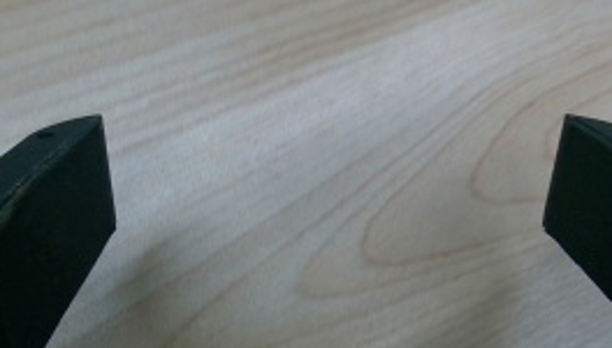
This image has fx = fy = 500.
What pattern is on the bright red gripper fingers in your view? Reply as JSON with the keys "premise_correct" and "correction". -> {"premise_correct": false, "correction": "The gripper fingers are black, not bright red, and they look plain."}
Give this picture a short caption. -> Open gripper above bare wood
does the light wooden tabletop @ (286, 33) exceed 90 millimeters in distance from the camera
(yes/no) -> Yes.
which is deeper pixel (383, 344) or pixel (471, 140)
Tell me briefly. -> Of the two, pixel (383, 344) and pixel (471, 140), the farther is pixel (471, 140).
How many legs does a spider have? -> A spider has eight legs.
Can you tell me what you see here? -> I see a pale wood-grain surface with nothing on it, and the two dark fingers of my gripper at the left and right edges.
